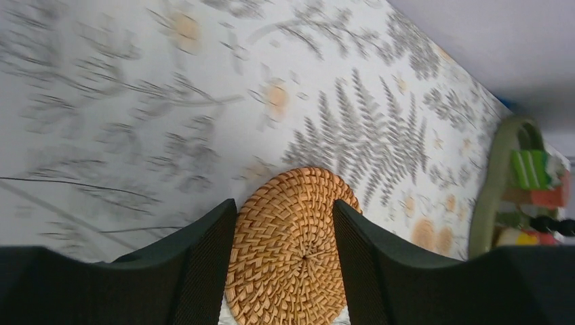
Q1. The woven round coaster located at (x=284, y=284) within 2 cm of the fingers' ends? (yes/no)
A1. no

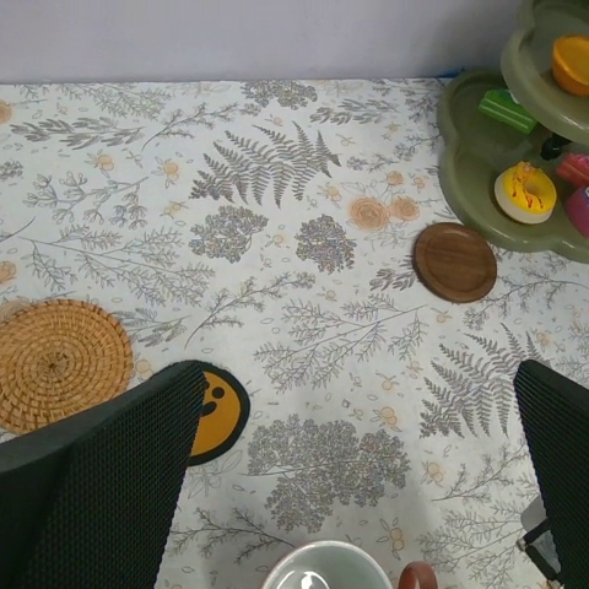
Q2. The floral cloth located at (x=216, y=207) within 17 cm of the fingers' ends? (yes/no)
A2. no

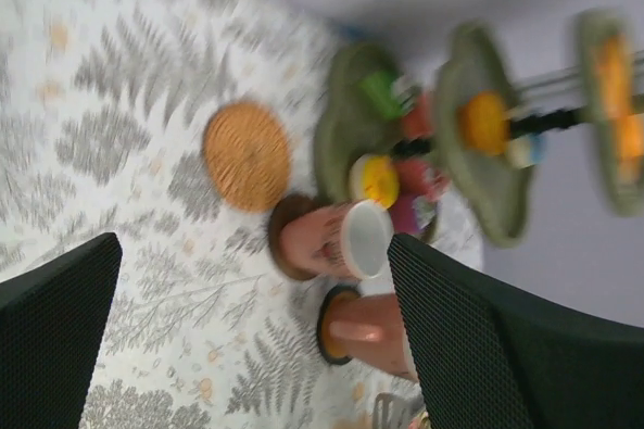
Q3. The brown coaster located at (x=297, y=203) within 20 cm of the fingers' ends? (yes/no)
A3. no

